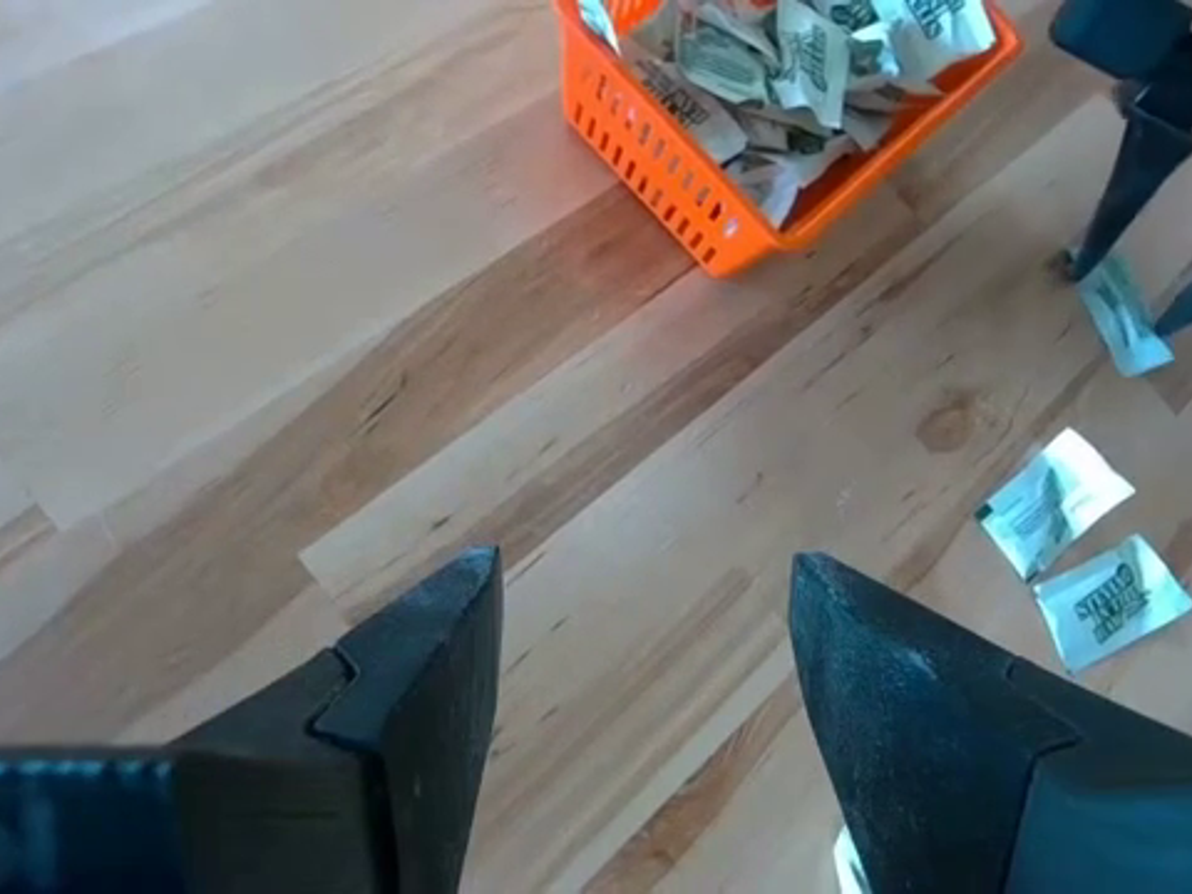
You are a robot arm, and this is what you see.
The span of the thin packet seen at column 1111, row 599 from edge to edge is 36 millimetres.
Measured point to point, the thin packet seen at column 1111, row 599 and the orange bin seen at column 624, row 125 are 261 millimetres apart.
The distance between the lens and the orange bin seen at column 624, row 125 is 275 millimetres.
